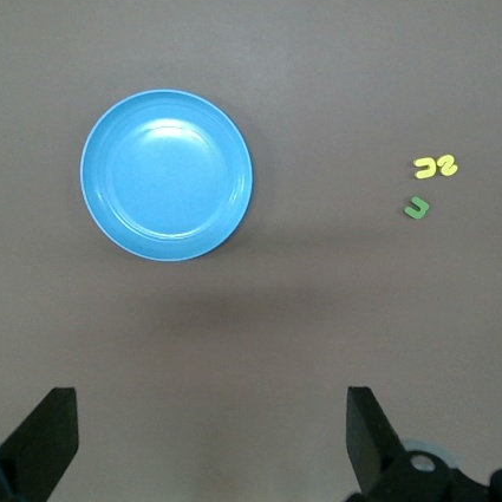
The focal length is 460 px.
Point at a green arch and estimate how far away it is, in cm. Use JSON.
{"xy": [419, 207], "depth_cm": 55.2}
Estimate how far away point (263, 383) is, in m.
0.60
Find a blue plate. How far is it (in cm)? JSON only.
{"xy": [165, 176], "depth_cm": 54.3}
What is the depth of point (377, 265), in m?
0.57
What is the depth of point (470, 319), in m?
0.58
